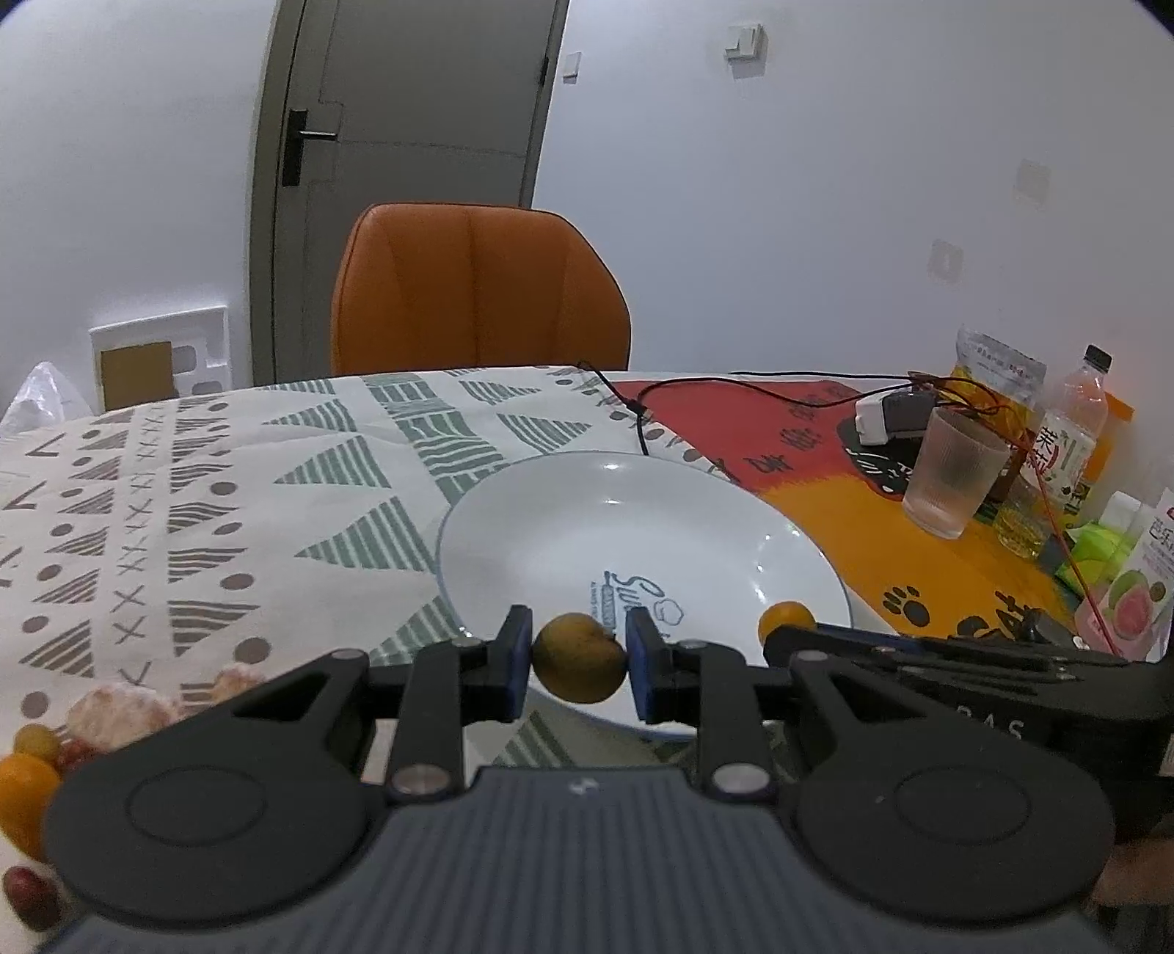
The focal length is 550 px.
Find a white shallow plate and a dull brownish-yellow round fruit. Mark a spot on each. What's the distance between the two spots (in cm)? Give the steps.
White shallow plate: at (585, 531), depth ≈ 32.3 cm
Dull brownish-yellow round fruit: at (577, 657), depth ≈ 12.6 cm
Offset in the image plane ≈ 1.6 cm
Depth offset = 32.3 - 12.6 = 19.7 cm
Straight-line distance = sqrt(offset in the image plane^2 + depth offset^2) = sqrt(1.6^2 + 19.7^2) = 19.8 cm
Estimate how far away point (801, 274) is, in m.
0.886
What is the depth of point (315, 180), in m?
1.260
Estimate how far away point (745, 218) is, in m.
0.965
